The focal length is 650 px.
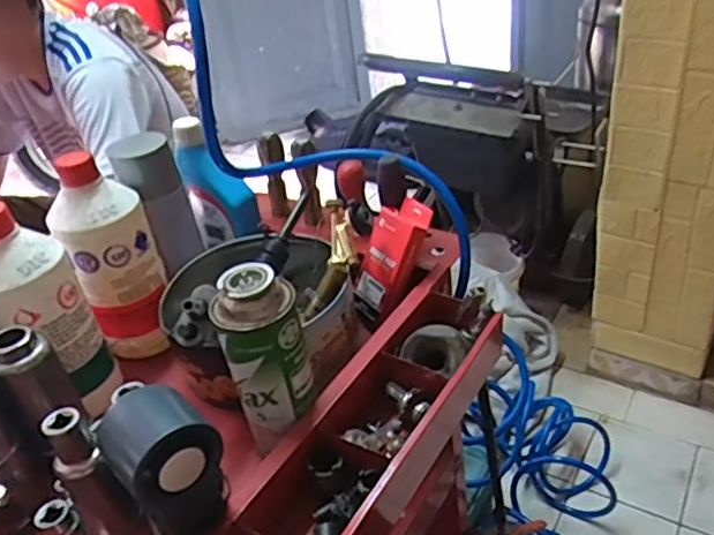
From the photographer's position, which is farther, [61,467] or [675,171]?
[675,171]

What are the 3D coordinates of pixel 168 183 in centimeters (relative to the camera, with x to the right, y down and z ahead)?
(-20.7, -9.2, 73.4)

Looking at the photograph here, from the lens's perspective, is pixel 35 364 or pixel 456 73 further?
pixel 456 73

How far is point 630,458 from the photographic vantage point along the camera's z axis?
51.98 inches

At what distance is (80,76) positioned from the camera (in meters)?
1.27

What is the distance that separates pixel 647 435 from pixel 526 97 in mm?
770

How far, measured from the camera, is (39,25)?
52.58 inches

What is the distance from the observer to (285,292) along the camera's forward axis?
525mm

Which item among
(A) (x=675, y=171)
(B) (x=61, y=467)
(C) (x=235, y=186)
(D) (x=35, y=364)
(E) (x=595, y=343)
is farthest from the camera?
(E) (x=595, y=343)

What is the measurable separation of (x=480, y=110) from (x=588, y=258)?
18.02 inches

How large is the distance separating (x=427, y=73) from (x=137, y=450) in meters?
1.21

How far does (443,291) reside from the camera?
713 millimetres

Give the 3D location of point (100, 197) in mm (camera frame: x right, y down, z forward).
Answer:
(-249, -68, 654)

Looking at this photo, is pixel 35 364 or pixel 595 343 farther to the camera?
pixel 595 343

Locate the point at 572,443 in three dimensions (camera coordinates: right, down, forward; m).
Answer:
(0.465, 0.380, 1.368)

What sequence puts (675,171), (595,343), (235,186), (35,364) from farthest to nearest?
(595,343) > (675,171) > (235,186) > (35,364)

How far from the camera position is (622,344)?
147.2 cm

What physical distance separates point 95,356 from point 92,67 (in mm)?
805

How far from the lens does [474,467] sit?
110.2 centimetres

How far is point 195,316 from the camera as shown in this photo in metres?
0.56

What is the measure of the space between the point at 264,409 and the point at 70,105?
3.183 ft

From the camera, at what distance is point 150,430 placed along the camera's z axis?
415 millimetres

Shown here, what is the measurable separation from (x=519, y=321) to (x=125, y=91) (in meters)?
0.99
